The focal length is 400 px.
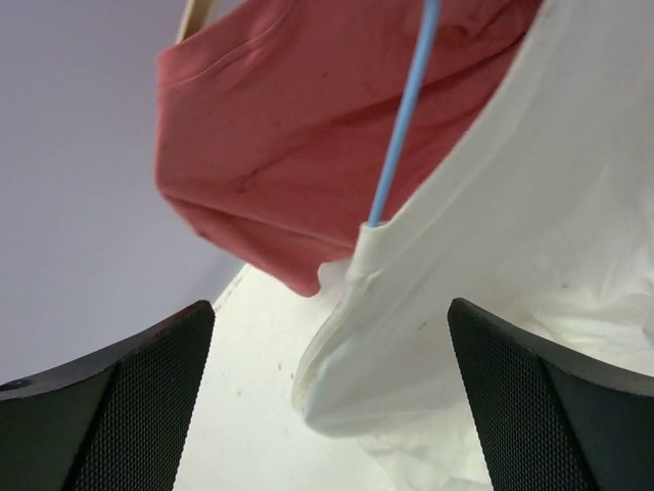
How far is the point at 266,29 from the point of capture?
301mm

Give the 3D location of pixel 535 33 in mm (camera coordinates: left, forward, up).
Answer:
(-79, 156, 86)

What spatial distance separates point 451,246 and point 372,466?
0.355 meters

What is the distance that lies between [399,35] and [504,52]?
162 mm

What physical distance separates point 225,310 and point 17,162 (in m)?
0.355

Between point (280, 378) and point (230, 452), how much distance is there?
0.143 metres

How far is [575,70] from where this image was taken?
0.197m

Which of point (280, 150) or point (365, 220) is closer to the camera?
point (280, 150)

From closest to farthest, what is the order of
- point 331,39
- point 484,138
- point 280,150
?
point 484,138
point 331,39
point 280,150

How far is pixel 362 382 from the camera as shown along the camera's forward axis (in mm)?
242

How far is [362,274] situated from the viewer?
6.73 inches

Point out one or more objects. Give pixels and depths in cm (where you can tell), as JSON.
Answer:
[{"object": "hanger", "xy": [405, 113]}, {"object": "red t-shirt", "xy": [276, 133], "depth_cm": 39.4}]

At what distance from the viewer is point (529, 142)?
8.03 inches

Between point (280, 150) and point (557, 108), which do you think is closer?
point (557, 108)

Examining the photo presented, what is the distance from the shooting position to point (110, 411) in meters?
0.083

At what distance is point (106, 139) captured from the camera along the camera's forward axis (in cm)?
46.3

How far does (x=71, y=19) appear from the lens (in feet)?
1.238

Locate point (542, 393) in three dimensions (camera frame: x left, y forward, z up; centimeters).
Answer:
(-4.5, 8.6, -3.1)
